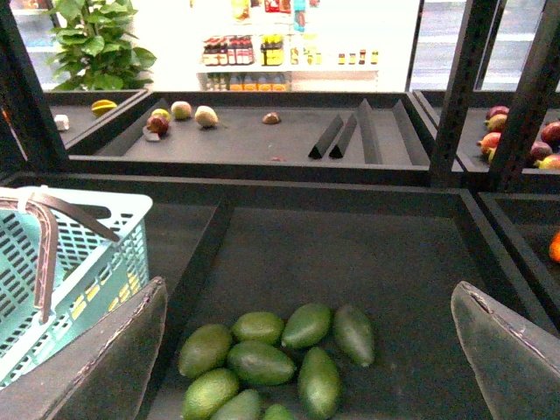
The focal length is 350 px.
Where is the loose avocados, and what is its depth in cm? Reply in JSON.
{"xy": [262, 360], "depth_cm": 48.8}
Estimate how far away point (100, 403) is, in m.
0.069
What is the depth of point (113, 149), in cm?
121.4
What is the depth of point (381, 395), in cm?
47.7
